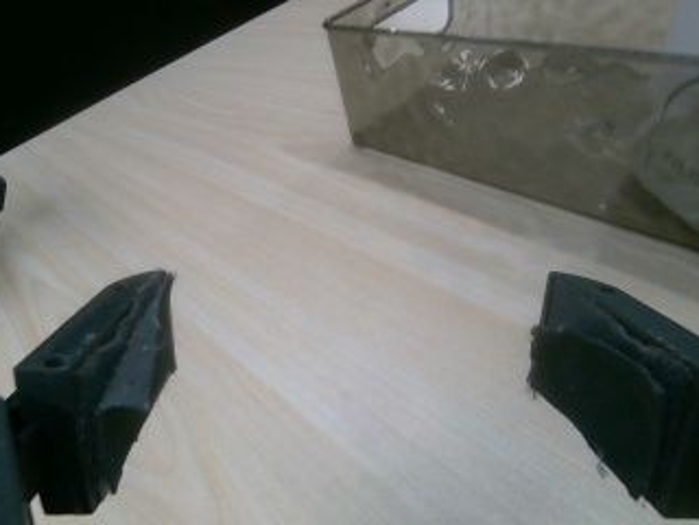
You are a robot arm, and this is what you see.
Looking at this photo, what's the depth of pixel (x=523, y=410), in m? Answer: 0.166m.
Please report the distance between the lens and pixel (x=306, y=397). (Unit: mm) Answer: 183mm.
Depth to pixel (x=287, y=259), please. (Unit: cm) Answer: 24.2cm.
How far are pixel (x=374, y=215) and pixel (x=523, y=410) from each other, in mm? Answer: 126mm.
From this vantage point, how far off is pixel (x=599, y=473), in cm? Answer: 14.8cm.
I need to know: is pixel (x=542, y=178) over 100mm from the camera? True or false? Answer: True.
